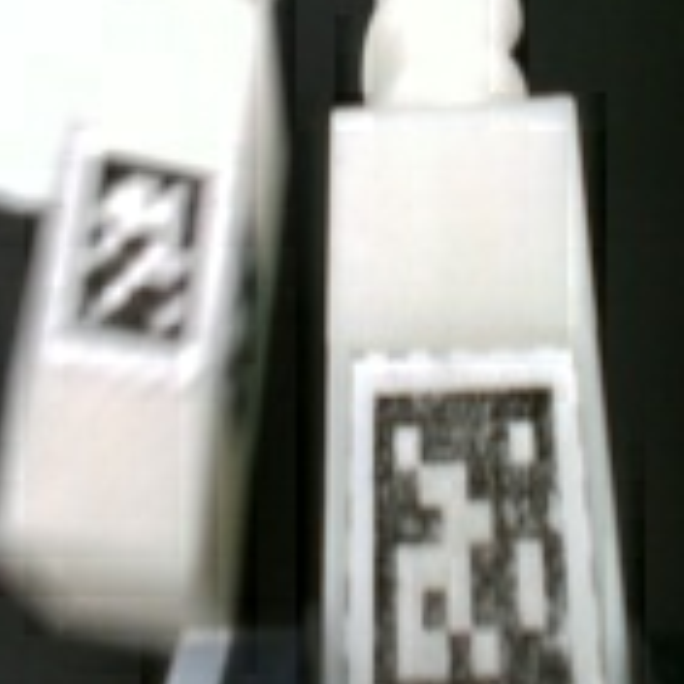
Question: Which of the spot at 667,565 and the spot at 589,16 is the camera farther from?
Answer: I'd go with the spot at 589,16.

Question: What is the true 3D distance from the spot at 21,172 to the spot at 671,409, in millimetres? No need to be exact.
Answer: It's about 121 millimetres.

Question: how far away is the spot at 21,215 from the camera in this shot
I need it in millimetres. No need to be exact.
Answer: Estimated at 147 millimetres.

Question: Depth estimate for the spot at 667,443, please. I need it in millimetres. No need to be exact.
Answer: Looks like 129 millimetres.

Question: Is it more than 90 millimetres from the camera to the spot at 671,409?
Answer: yes

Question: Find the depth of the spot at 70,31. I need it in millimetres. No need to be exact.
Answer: 157 millimetres or so.

